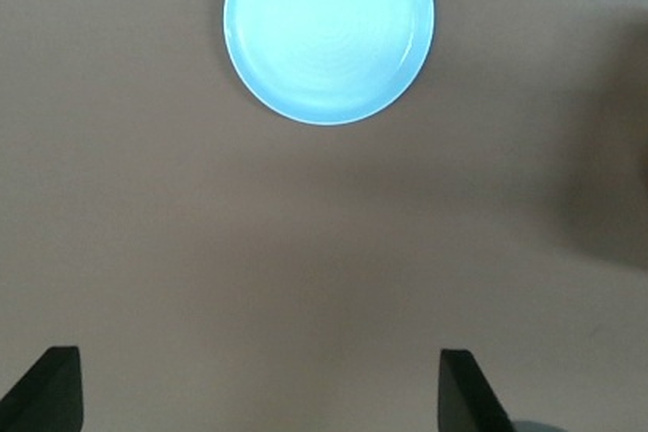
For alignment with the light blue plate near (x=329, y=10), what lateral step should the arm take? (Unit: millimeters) 38 mm to the right
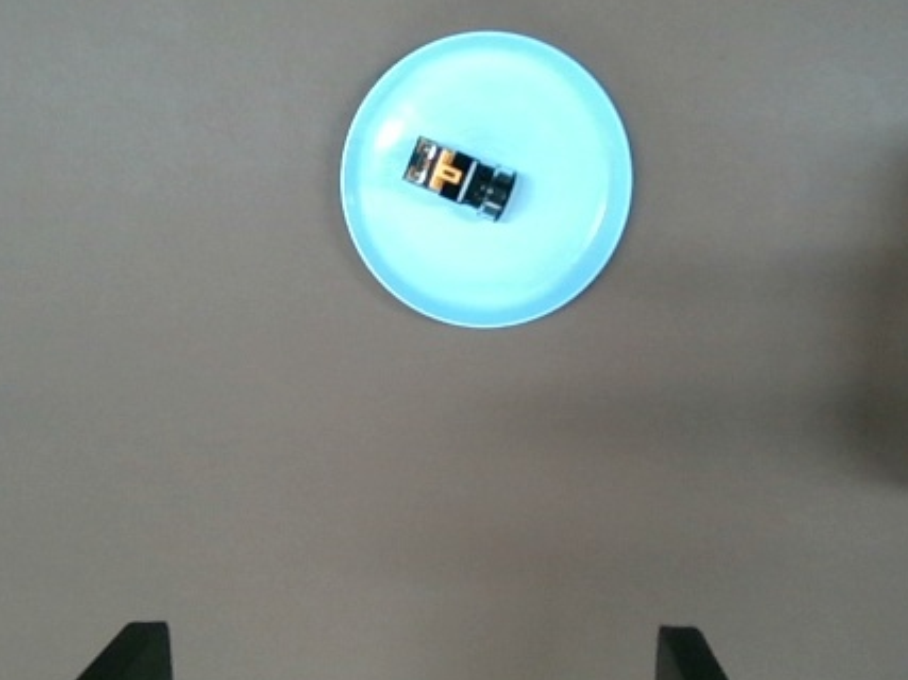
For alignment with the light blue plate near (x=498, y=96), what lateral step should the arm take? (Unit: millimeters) 30 mm to the right
